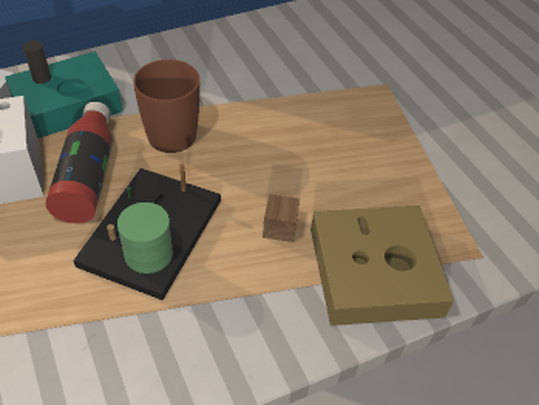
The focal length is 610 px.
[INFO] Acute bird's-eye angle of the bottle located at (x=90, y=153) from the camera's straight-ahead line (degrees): 3
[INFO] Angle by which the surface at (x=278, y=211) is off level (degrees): 1
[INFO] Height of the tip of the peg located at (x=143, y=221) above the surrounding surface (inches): 2.0
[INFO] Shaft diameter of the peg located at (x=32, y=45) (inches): 0.9
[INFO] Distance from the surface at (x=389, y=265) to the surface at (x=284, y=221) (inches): 4.4
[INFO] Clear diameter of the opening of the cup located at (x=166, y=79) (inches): 2.7
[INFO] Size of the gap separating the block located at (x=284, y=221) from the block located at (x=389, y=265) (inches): 0.6
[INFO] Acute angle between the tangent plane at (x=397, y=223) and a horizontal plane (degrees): 0
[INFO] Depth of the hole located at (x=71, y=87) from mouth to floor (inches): 0.2
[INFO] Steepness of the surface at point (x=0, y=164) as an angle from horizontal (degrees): 90
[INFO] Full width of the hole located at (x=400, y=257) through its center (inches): 1.2
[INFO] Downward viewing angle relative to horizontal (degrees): 49
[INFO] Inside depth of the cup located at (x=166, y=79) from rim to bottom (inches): 3.1
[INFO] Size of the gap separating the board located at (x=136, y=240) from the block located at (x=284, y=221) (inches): 2.1
